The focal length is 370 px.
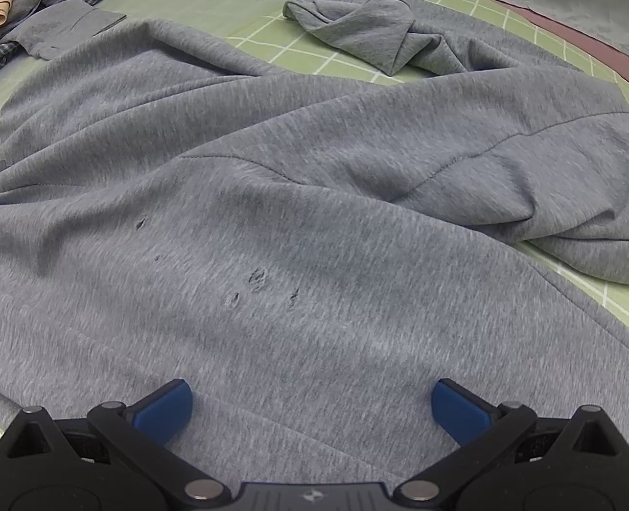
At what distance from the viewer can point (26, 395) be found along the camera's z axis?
11.5cm

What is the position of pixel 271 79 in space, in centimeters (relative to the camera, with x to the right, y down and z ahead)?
(-2.3, -9.7, 18.3)

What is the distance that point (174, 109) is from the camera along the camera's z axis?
0.17m

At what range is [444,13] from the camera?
302 millimetres

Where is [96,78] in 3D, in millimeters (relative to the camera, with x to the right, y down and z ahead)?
(-133, -115, 179)

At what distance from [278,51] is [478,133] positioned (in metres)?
0.17

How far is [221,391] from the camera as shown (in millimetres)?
138

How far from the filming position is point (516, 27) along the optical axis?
12.21 inches

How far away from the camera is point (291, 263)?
154 millimetres

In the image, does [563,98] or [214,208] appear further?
[563,98]

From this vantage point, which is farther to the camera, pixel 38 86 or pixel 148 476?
pixel 38 86

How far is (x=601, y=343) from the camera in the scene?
14.6 cm

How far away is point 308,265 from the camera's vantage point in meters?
0.15

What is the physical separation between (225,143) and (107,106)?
83 mm

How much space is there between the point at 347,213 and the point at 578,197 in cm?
13.4

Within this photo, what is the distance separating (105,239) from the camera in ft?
0.53

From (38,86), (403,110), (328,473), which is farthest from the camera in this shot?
(38,86)

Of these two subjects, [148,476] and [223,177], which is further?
[223,177]

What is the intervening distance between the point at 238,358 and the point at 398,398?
0.217 ft

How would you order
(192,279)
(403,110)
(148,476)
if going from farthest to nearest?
(403,110) > (192,279) > (148,476)

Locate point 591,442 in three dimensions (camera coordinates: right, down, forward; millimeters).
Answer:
(75, 47, 67)

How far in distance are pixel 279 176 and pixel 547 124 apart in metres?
0.17
